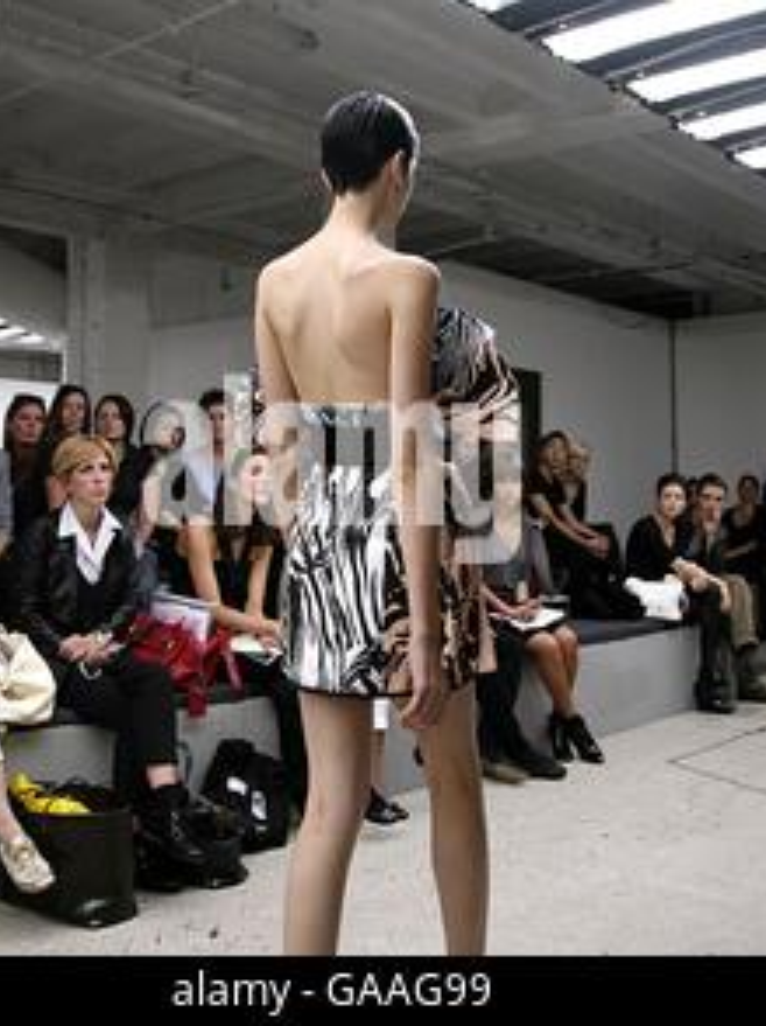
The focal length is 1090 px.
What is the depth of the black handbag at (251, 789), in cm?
329.3
